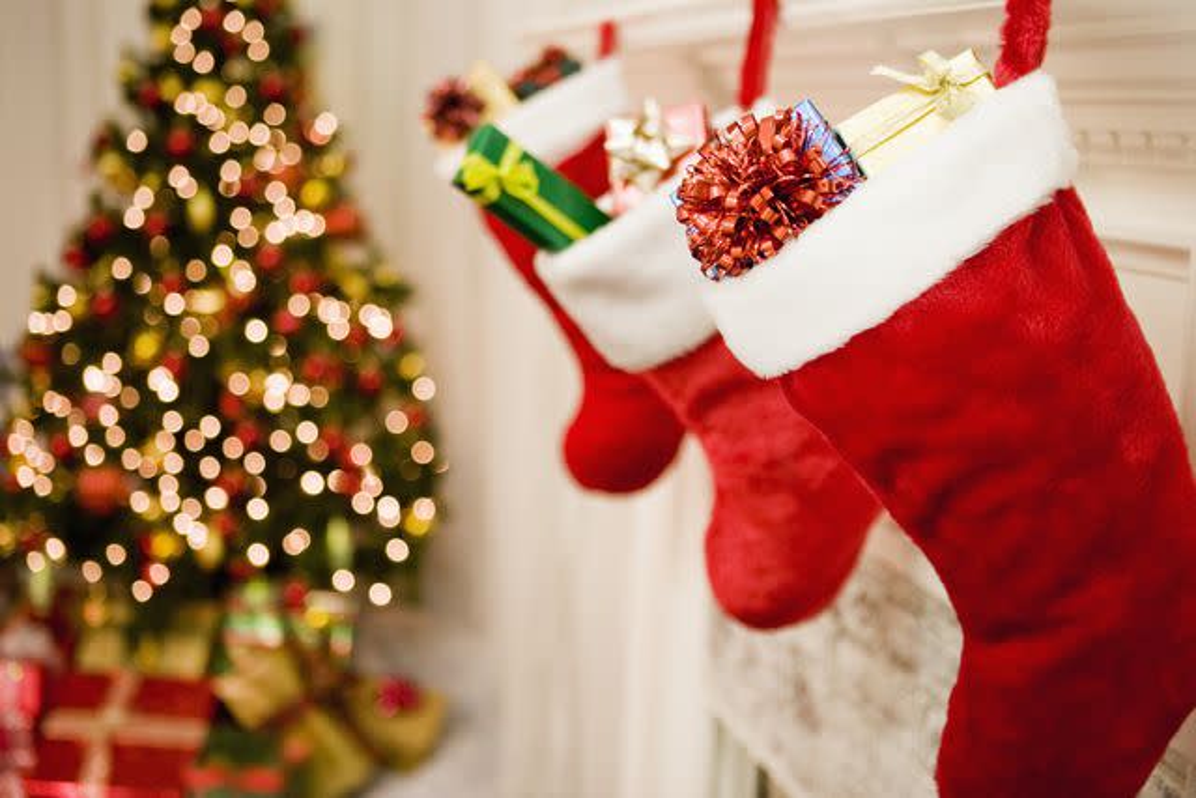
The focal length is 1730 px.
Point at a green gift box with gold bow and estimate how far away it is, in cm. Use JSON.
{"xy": [526, 191], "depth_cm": 136.1}
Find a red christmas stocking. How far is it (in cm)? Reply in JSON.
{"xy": [731, 419], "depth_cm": 139.3}
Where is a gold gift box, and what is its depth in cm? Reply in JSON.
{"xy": [916, 109], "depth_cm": 114.7}
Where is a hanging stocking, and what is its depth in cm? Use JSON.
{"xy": [610, 397], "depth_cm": 156.3}
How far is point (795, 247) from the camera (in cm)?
114.2
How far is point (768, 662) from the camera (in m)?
1.82
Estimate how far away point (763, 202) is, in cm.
113.2
